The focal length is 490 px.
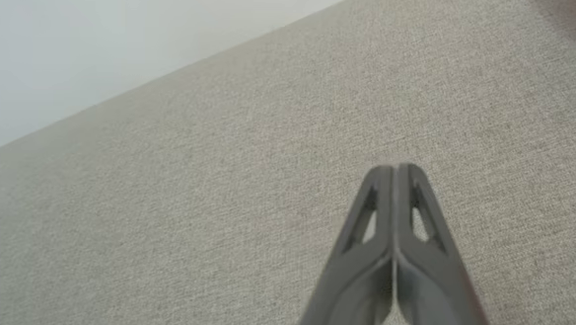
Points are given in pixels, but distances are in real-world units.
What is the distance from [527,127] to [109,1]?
23.85 inches

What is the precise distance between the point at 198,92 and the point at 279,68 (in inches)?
3.13

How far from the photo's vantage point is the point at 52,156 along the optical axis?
0.471 meters

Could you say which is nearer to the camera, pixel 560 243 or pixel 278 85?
pixel 560 243

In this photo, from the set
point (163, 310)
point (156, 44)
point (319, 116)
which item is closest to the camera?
point (163, 310)

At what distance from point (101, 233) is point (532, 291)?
0.860 ft

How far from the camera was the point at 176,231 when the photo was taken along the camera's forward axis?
293mm

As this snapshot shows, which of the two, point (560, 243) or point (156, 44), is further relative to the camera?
point (156, 44)

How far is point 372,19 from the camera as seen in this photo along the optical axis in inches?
14.83

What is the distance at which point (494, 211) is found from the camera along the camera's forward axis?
0.191 metres

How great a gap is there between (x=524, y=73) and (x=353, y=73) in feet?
0.386

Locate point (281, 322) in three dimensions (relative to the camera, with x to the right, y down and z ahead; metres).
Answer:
(-0.002, 0.069, 0.213)

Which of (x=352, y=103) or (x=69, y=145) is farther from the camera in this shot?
(x=69, y=145)

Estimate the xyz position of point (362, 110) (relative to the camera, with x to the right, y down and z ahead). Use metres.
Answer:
(0.043, -0.031, 0.284)

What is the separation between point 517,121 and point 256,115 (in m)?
0.182

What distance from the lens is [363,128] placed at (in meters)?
0.271

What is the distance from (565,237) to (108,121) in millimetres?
410

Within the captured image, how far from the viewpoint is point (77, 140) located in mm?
469

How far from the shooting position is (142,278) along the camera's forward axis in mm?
281

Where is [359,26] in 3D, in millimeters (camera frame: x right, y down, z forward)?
(55, -108, 379)

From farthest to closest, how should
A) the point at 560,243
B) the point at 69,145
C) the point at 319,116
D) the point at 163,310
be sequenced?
the point at 69,145 → the point at 319,116 → the point at 163,310 → the point at 560,243

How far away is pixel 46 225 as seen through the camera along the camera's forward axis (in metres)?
0.372

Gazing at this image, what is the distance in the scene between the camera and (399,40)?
0.324 m
